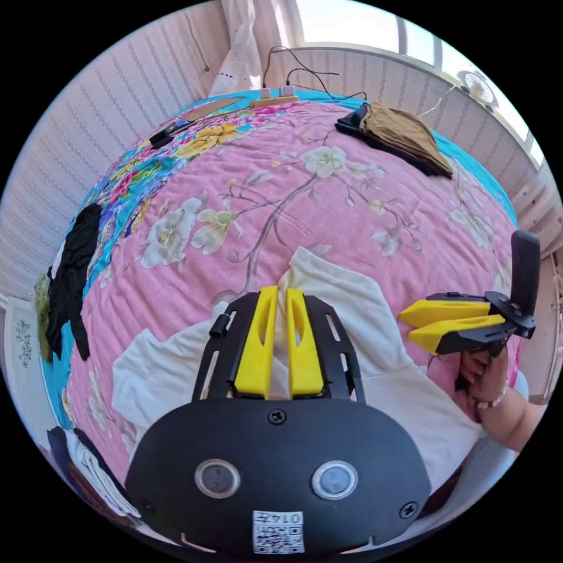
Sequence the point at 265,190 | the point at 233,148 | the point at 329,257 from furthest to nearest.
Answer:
the point at 233,148, the point at 265,190, the point at 329,257

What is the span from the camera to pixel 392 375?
0.136 m

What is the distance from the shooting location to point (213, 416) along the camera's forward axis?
1.73 inches

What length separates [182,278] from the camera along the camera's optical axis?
18.6cm

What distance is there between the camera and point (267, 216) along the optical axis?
19.4cm

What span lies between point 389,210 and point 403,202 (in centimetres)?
4.0

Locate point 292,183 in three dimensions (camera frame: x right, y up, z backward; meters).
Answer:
(0.012, 0.150, -0.209)

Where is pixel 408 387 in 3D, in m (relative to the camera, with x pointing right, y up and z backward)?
(0.136, -0.108, -0.129)

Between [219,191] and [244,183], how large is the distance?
4.2 cm

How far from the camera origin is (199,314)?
174mm

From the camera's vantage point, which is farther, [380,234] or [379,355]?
[380,234]

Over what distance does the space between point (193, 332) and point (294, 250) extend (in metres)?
0.147

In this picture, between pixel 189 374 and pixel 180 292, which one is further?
pixel 180 292

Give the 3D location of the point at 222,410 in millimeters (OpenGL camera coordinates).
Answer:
(-22, -43, -46)

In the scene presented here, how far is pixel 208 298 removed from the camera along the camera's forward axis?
17.7 centimetres

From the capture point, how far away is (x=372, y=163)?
220 millimetres

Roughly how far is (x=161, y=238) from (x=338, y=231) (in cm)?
25.5

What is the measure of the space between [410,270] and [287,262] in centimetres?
15.0

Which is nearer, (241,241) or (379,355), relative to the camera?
(379,355)

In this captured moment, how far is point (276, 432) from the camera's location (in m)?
0.041

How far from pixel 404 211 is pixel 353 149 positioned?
0.166 m

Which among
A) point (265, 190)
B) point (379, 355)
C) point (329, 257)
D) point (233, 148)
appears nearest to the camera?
point (379, 355)

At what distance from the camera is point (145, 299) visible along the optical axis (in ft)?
0.593
